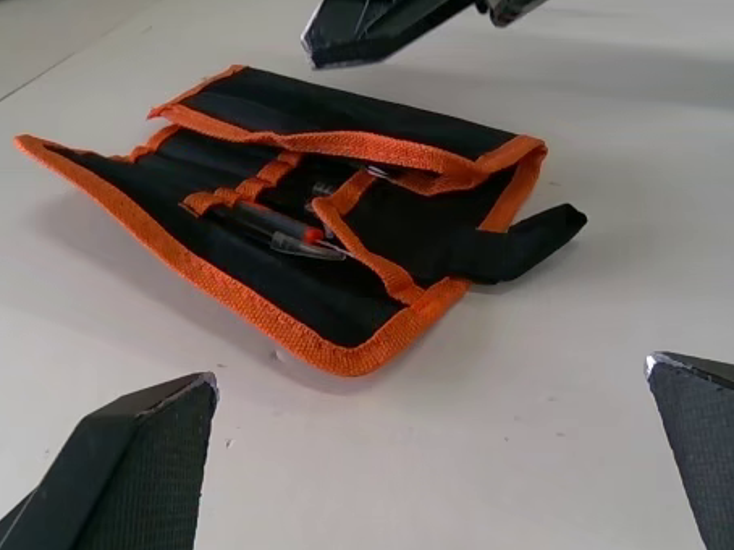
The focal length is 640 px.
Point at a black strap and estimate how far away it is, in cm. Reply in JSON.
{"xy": [480, 258], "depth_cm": 21.7}
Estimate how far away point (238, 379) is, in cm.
19.2
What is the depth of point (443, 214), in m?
0.234
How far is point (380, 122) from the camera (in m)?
0.262
